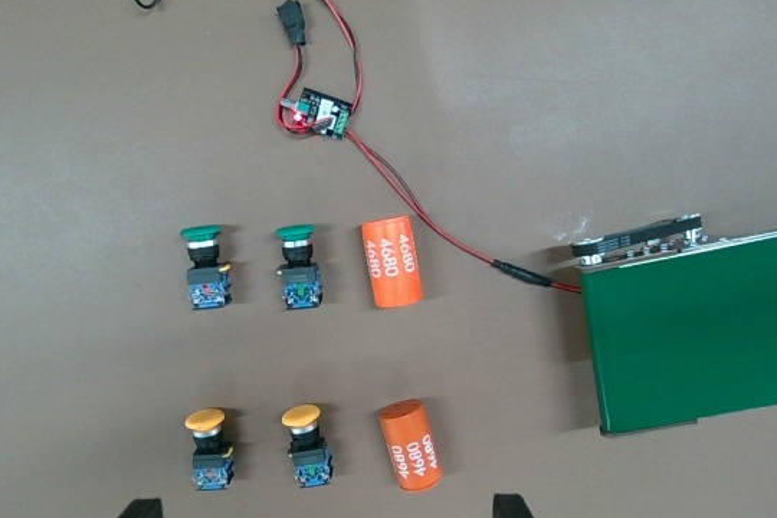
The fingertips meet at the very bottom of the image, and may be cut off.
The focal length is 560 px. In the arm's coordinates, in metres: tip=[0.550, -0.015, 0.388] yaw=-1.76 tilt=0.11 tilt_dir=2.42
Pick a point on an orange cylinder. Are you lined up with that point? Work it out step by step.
Orange cylinder: at (406, 425)
Where the gripper would land: (377, 295)
Offset right in the picture ≈ 0.026 m
Offset up in the picture ≈ -0.125 m
Picture right, in the arm's axes = (cos(yaw), sin(yaw)) = (cos(-1.76), sin(-1.76)) = (-0.188, -0.982)
Picture up, in the arm's axes = (-sin(yaw), cos(yaw)) = (0.982, -0.188)
Move = offset right · picture right + offset up · picture up = 0.026 · (-0.188, -0.982) + (-0.125) · (0.982, -0.188) = (-0.128, -0.002) m
Goal = tip + move = (0.550, -0.015) + (-0.128, -0.002) = (0.422, -0.017) m
Length of the move = √((-0.128)² + (-0.002)²) = 0.128 m
Lined up (within 0.02 m)? 0.128 ≥ 0.02, so no
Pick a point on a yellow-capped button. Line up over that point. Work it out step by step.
Yellow-capped button: at (300, 417)
Where the gripper would land: (377, 295)
Offset right in the picture ≈ -0.079 m
Offset up in the picture ≈ -0.124 m
Picture right, in the arm's axes = (cos(yaw), sin(yaw)) = (cos(-1.76), sin(-1.76)) = (-0.188, -0.982)
Picture up, in the arm's axes = (-sin(yaw), cos(yaw)) = (0.982, -0.188)
Move = offset right · picture right + offset up · picture up = -0.079 · (-0.188, -0.982) + (-0.124) · (0.982, -0.188) = (-0.107, 0.101) m
Goal = tip + move = (0.550, -0.015) + (-0.107, 0.101) = (0.443, 0.086) m
Length of the move = √((-0.107)² + 0.101²) = 0.147 m
Lined up before moving (within 0.02 m)? 0.147 ≥ 0.02, so no
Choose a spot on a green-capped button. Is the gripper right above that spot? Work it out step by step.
Green-capped button: at (294, 233)
Where the gripper would land: (377, 295)
Offset right in the picture ≈ -0.076 m
Offset up in the picture ≈ 0.058 m
Picture right, in the arm's axes = (cos(yaw), sin(yaw)) = (cos(-1.76), sin(-1.76)) = (-0.188, -0.982)
Picture up, in the arm's axes = (-sin(yaw), cos(yaw)) = (0.982, -0.188)
Move = offset right · picture right + offset up · picture up = -0.076 · (-0.188, -0.982) + 0.058 · (0.982, -0.188) = (0.071, 0.064) m
Goal = tip + move = (0.550, -0.015) + (0.071, 0.064) = (0.621, 0.049) m
Length of the move = √(0.071² + 0.064²) = 0.096 m
Lined up (within 0.02 m)? 0.096 ≥ 0.02, so no
